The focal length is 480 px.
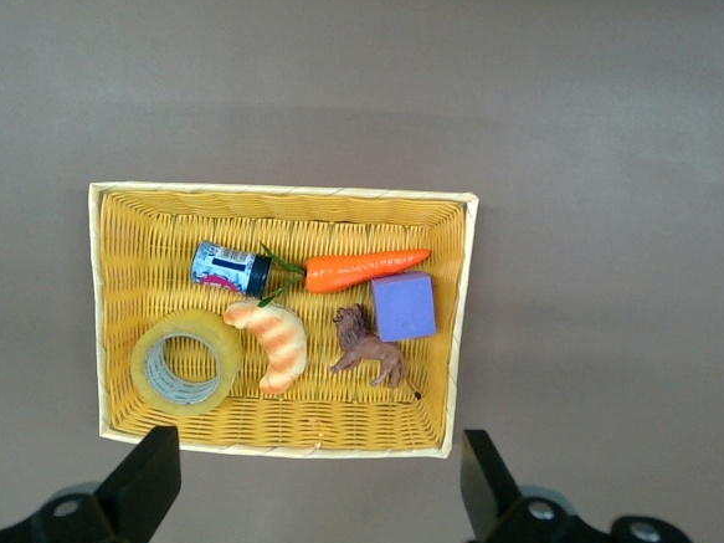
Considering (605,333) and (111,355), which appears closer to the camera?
(111,355)

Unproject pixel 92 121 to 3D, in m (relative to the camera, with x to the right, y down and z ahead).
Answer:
(-0.297, -0.165, 0.519)

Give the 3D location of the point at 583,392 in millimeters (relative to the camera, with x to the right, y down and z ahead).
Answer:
(269, 147, 586)

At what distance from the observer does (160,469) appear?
136 mm

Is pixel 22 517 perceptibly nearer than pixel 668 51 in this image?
No

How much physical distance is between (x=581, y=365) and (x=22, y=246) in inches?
26.33

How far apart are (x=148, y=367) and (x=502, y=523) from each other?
1.637 ft

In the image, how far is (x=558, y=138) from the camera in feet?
1.763

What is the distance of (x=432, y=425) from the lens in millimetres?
532

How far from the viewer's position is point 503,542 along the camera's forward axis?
0.094m

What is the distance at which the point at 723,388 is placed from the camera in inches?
23.26

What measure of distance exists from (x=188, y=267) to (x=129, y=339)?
104mm

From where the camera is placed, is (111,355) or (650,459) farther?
(650,459)

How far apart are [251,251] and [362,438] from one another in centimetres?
24.3

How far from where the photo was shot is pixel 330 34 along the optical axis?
1.681 feet

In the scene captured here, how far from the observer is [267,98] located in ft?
1.710

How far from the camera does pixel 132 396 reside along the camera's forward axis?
539 millimetres

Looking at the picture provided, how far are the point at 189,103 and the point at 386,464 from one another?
0.480 metres

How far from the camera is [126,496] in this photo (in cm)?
11.6

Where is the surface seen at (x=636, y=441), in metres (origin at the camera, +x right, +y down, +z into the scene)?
(0.341, 0.212, 0.599)

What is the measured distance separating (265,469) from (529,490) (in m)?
0.333
